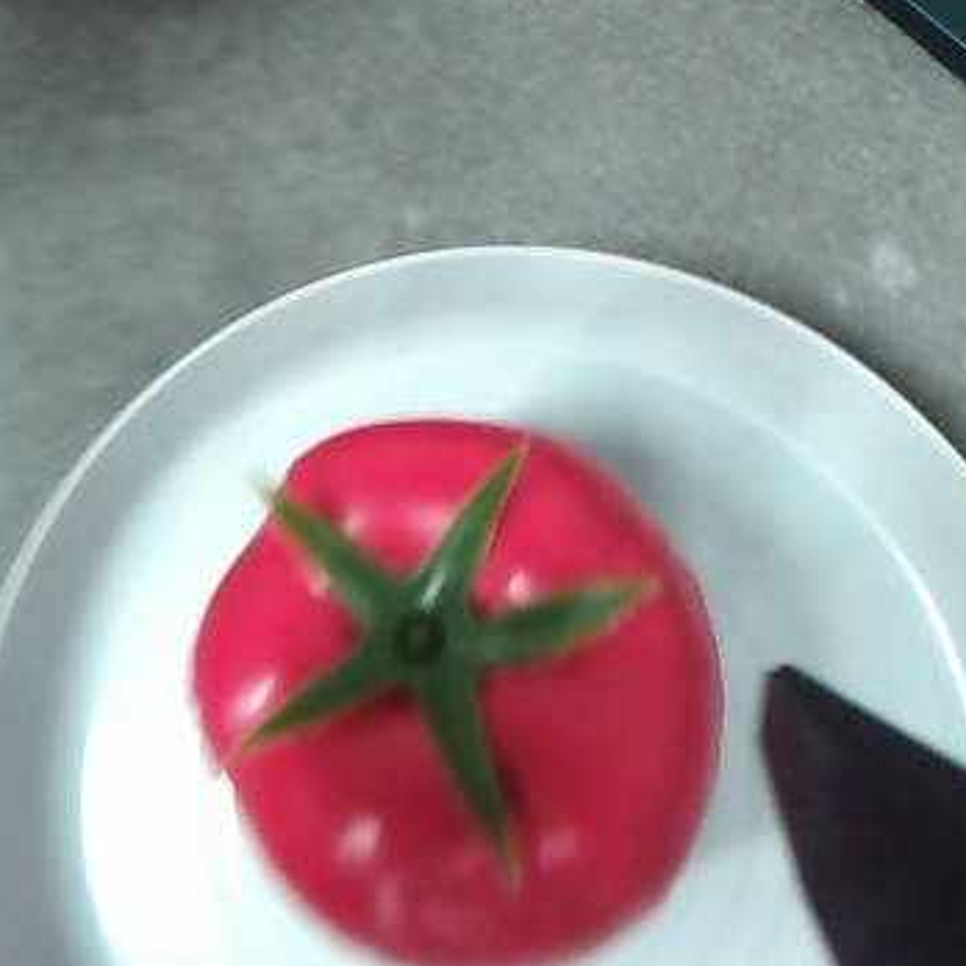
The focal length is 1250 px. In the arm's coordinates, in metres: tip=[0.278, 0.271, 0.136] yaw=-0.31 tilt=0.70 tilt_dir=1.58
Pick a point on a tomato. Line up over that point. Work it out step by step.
Tomato: pixel (456, 689)
Where the gripper would land: (432, 727)
Gap right in the image ≈ 0.003 m
Gap up in the image ≈ 0.004 m
Image right, in the arm's axes = (cos(yaw), sin(yaw)) = (cos(-0.31), sin(-0.31)) = (0.952, -0.305)
Image up, in the arm's axes = (-sin(yaw), cos(yaw)) = (0.305, 0.952)
Move = gap right × image right + gap up × image up = 0.003 × (0.952, -0.305) + 0.004 × (0.305, 0.952) = (0.004, 0.003) m
Goal = tip + move = (0.278, 0.271) + (0.004, 0.003) = (0.282, 0.274) m
Length of the move = √(0.004² + 0.003²) = 0.005 m
Already lined up (within 0.02 m)? 0.005 < 0.02, so yes
